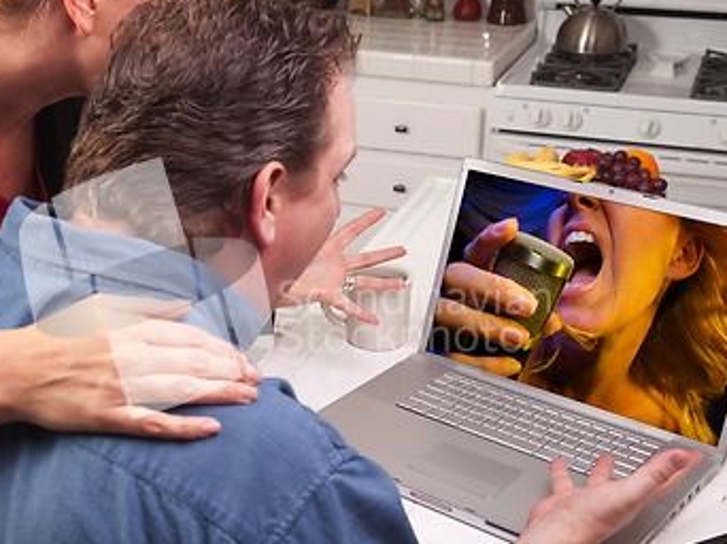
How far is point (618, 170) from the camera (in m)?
1.507
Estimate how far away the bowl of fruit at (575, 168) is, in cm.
152.6
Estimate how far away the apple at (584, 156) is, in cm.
163.2
